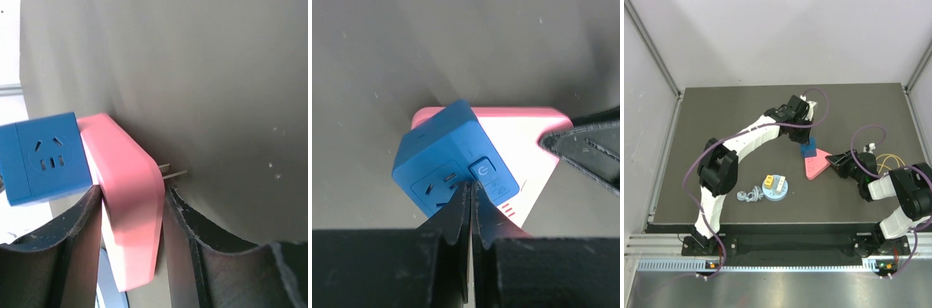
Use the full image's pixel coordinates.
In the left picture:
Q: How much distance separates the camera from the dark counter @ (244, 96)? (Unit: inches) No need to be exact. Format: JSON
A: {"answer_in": 4}
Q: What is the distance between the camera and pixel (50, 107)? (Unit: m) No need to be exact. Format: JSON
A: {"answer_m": 0.46}
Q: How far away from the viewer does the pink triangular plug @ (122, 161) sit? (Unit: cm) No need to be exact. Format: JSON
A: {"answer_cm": 14}
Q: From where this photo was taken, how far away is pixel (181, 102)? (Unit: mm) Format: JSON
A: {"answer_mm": 145}
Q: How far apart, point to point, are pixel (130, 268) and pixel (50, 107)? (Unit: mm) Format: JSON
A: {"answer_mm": 380}
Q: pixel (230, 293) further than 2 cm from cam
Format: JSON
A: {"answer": true}
